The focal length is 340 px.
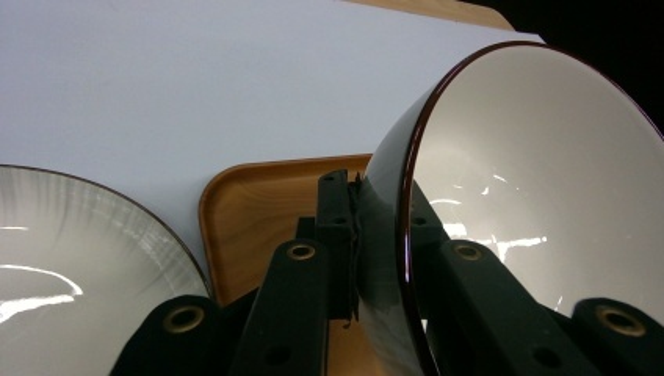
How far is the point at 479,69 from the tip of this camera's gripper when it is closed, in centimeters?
5.8

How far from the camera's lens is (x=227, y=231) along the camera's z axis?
0.639 feet

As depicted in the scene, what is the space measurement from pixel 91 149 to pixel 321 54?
0.692 ft

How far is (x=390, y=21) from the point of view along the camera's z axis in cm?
41.1

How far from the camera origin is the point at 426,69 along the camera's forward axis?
380 mm

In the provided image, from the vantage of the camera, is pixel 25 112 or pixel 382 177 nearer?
pixel 382 177

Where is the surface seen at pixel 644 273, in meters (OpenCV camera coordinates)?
(0.131, 0.036, 0.141)

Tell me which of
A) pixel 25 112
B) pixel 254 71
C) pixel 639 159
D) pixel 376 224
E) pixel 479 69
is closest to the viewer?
pixel 376 224

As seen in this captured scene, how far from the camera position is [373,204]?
0.292 feet

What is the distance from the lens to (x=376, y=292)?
0.079m

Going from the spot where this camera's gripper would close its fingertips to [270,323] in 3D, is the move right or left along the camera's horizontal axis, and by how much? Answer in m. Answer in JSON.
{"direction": "left", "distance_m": 0.020}

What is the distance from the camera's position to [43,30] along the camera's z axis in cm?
22.5

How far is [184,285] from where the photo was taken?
0.506 feet

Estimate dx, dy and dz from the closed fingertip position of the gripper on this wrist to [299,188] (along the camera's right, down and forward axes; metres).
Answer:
(-0.031, -0.002, 0.117)

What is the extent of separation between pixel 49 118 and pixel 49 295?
0.107m

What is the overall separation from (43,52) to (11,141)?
7.2 cm

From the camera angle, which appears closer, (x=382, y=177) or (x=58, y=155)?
(x=382, y=177)

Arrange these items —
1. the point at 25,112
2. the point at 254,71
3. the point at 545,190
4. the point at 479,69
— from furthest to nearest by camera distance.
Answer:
the point at 254,71 > the point at 25,112 > the point at 545,190 > the point at 479,69

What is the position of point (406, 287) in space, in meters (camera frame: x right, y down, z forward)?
(0.015, 0.020, 0.070)

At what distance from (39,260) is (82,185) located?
0.123 ft

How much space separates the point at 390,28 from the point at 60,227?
0.376 metres

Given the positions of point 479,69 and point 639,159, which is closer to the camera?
point 479,69

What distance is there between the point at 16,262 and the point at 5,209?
0.024m

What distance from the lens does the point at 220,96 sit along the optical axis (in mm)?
250

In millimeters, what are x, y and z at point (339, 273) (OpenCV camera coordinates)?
(2, 20, 81)

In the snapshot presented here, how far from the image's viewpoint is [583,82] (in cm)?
13.0

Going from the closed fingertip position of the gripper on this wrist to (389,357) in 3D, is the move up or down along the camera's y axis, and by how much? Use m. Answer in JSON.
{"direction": "down", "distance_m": 0.038}
